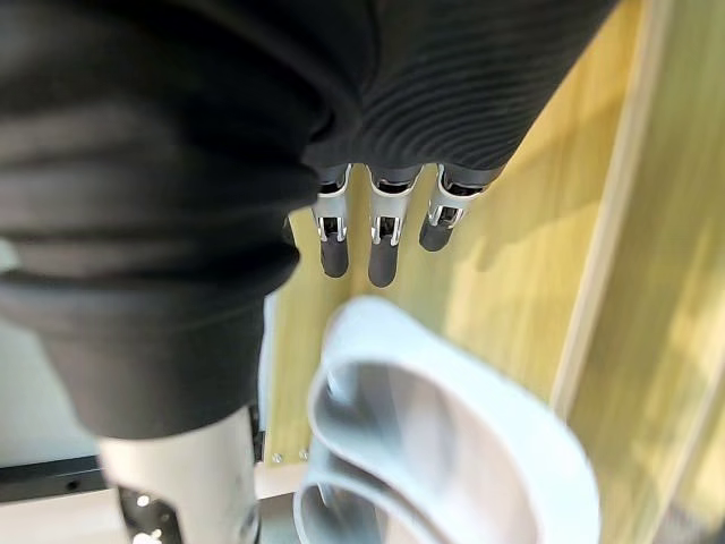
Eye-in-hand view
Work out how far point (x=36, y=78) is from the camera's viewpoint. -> 3.2 centimeters
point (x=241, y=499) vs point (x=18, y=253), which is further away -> point (x=241, y=499)
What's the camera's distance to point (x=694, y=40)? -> 16.5 centimeters
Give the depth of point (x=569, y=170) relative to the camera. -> 13.6 centimeters
